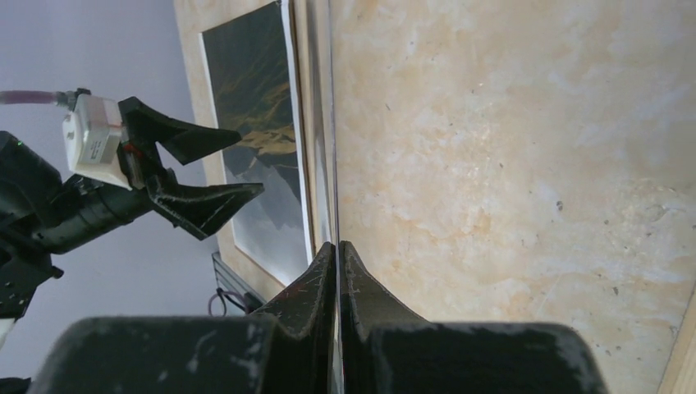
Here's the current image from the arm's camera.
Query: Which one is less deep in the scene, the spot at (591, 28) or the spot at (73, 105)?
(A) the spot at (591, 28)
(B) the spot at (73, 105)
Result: A
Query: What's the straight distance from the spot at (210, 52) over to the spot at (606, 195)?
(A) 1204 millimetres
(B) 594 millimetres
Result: B
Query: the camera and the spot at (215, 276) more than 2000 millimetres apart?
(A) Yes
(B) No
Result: B
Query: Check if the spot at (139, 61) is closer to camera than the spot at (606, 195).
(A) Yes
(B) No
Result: B
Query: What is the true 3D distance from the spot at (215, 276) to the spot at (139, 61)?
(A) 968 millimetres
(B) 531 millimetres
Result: B
